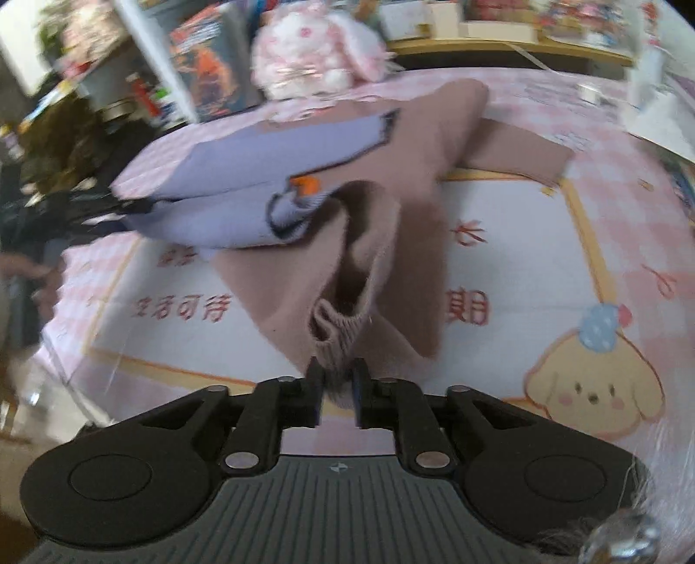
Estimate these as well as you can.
Give me the depth of the point at 469,435. Answer in centimetres. Reply in plain English.
Roughly 6.6 centimetres from the viewpoint.

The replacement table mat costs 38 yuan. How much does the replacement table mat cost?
The replacement table mat costs 38 yuan.

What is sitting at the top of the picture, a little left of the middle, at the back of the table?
It is a pink and white plush toy with long floppy ears.

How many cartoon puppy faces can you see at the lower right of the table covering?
Just one.

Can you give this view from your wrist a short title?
Gripper Tugging at a Sleeve

Depth-wise, the point at 232,322 or the point at 316,14: which comes first? Reply in plain English.
The point at 232,322 is nearer the lens.

Estimate the distance between the camera and the cloth near 423,238. Answer in centimetres. Reply in plain English.
Somewhere near 21.9 centimetres.

